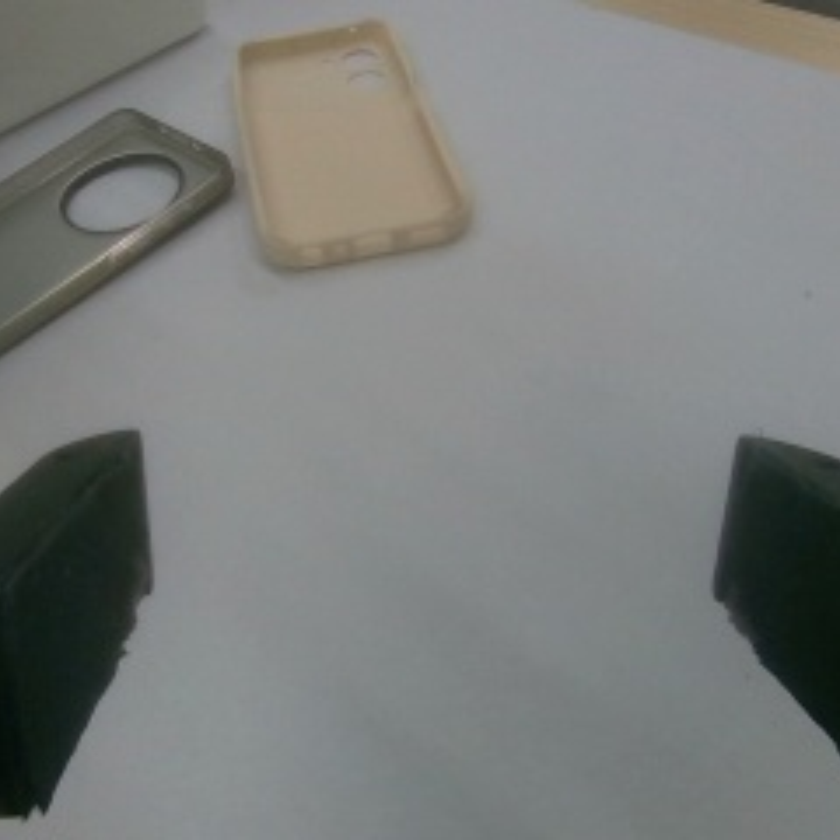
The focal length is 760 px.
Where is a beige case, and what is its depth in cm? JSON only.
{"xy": [351, 166], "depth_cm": 32.1}
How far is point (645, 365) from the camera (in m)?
0.243
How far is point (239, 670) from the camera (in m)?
0.193
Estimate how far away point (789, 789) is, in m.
0.166
